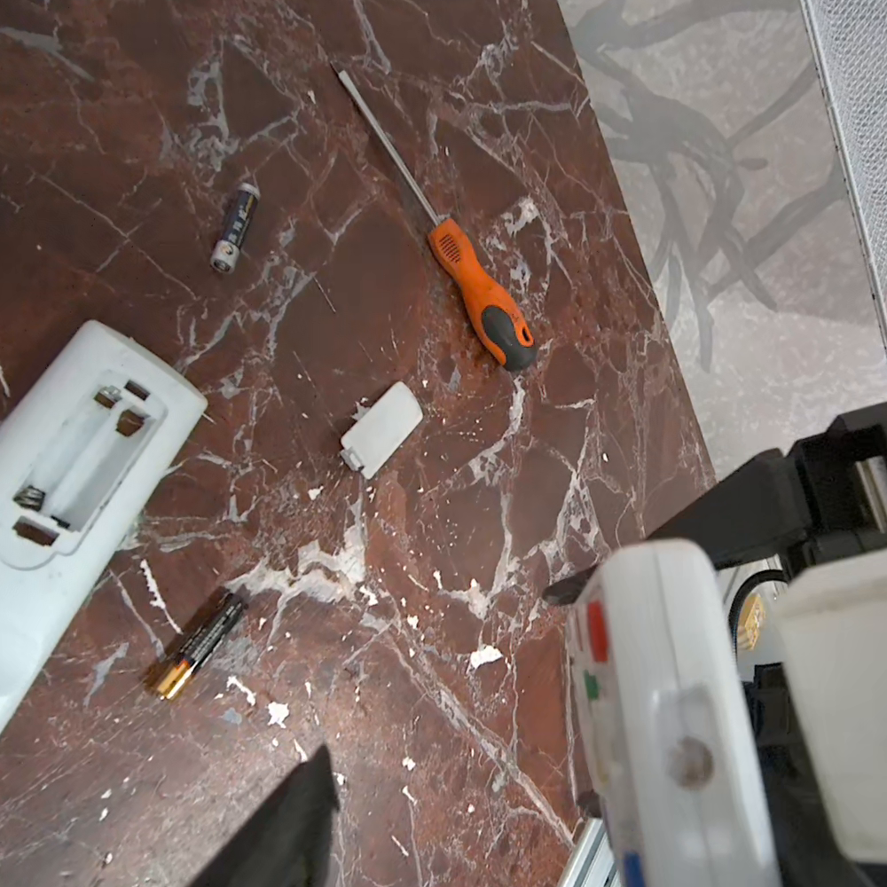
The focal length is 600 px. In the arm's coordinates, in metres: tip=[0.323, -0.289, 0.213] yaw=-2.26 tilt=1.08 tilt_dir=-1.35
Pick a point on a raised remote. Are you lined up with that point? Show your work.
Raised remote: at (666, 706)
Spot straight below the gripper: (105, 718)
Gap right in the picture ≈ -0.012 m (measured in the arm's xy plane; from this camera angle, the point appears right of the landing spot)
Gap up in the picture ≈ 0.015 m
Picture right, in the arm's axes = (cos(yaw), sin(yaw)) = (cos(-2.26), sin(-2.26)) = (-0.636, -0.772)
Picture up, in the arm's axes = (-sin(yaw), cos(yaw)) = (0.772, -0.636)
Move = gap right × picture right + gap up × picture up = -0.012 × (-0.636, -0.772) + 0.015 × (0.772, -0.636) = (0.019, 0.000) m
Goal = tip + move = (0.323, -0.289) + (0.019, 0.000) = (0.342, -0.289) m
Distance to move = √(0.019² + 0.000²) = 0.019 m
Lined up (within 0.02 m)? 0.019 < 0.02, so yes
